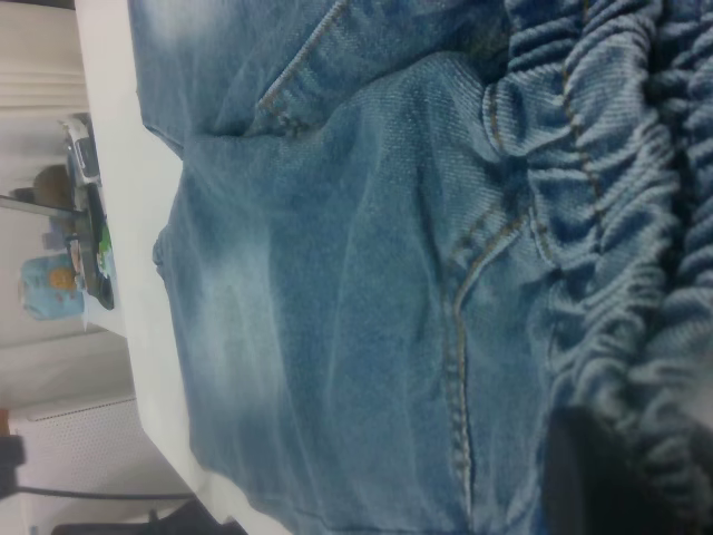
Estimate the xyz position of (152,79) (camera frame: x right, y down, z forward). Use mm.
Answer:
(-149, -146, 514)

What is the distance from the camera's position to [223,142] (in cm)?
35.7

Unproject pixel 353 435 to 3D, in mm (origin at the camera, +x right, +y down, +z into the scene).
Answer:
(2, 70, 294)

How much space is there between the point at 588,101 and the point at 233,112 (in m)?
0.254

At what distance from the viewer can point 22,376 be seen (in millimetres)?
3566

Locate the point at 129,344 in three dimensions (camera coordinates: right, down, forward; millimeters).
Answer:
(-303, 98, 939)

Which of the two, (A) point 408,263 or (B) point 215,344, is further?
(B) point 215,344

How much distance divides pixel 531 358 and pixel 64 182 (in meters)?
2.874

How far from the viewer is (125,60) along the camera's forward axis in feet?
2.258

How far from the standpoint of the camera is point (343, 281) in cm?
26.0

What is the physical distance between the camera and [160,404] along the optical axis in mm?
811

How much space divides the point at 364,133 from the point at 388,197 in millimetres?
25

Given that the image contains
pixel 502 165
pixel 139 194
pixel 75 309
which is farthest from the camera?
pixel 75 309

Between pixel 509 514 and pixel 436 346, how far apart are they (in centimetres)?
5.4

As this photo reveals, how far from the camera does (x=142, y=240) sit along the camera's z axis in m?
0.759

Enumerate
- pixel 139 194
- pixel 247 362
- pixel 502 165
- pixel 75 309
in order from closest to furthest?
pixel 502 165 < pixel 247 362 < pixel 139 194 < pixel 75 309

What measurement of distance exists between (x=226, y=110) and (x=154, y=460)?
132.35 inches

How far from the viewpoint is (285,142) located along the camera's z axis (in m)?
0.288

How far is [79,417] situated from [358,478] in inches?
130.54

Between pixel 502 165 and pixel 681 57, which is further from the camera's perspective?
pixel 502 165

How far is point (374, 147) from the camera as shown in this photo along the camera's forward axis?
208 mm

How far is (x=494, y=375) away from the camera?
189mm

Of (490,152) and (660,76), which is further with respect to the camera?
(490,152)
